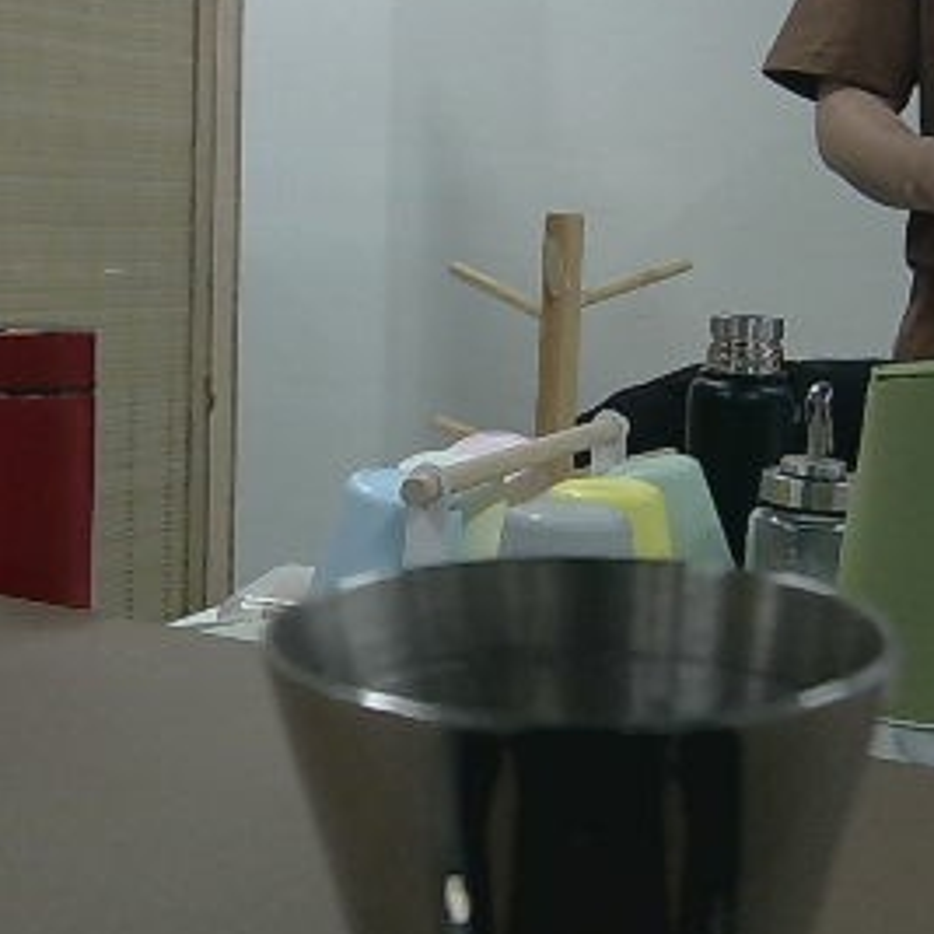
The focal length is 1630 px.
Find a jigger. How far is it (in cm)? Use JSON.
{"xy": [585, 764], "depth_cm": 14.6}
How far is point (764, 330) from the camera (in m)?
1.06
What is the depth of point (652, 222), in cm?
258.5
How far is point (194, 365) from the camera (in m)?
1.99
